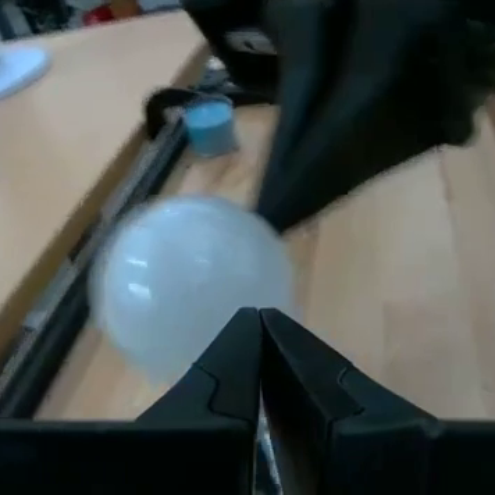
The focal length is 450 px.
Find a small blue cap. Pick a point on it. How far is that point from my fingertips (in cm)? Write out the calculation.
Where the fingertips would meet: at (259, 327), depth ≈ 11.0 cm
Small blue cap: at (213, 127), depth ≈ 43.5 cm
Ahead = object depth − fingertip depth = 43.5 − 11.0 = 32.5 cm
Right of the fingertips ≈ -1.4 cm
Down from the fingertips ≈ -13.6 cm
Distance = √(ahead² + right² + down²) = √(32.5² + (-1.4)² + (-13.6)²) = 35.3 cm
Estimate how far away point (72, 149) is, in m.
0.527
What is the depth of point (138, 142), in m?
0.522
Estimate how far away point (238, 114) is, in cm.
51.3
